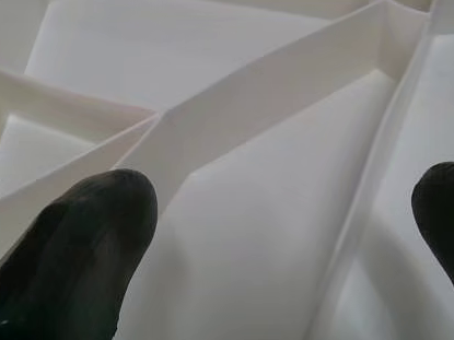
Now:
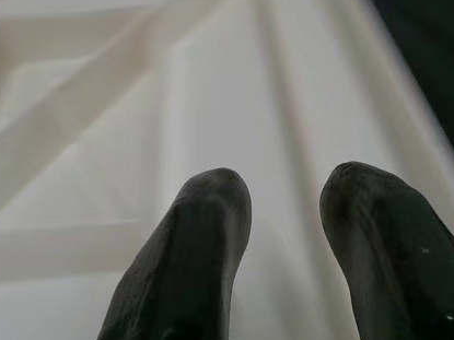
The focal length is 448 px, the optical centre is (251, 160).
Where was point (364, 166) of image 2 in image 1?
on the gripper
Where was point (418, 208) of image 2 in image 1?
on the gripper
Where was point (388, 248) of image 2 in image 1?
on the gripper
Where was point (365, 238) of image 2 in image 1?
on the gripper
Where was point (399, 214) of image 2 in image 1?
on the gripper
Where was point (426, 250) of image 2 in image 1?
on the gripper
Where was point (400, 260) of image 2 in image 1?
on the gripper
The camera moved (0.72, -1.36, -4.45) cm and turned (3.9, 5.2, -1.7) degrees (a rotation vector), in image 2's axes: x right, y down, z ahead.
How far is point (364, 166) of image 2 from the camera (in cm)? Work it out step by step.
Match in image 1: it moves with the camera, so can't triangulate
Depth ≈ 9.1 cm
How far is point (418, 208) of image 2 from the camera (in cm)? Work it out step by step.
Match in image 1: it moves with the camera, so can't triangulate
Depth ≈ 7.1 cm
